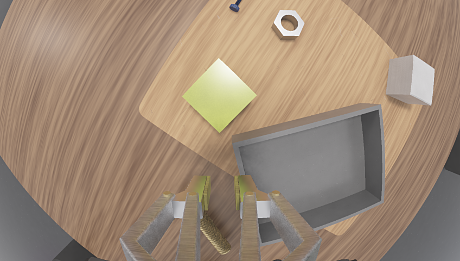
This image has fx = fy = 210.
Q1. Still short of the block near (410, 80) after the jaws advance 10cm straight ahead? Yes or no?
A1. no

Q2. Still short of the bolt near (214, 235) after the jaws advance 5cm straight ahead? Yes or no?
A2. yes

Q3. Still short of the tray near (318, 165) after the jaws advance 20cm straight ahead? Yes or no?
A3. no

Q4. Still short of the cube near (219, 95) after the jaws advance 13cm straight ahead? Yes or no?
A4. no

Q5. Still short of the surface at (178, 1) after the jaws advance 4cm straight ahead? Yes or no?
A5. yes

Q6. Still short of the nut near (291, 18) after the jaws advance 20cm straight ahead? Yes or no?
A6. no

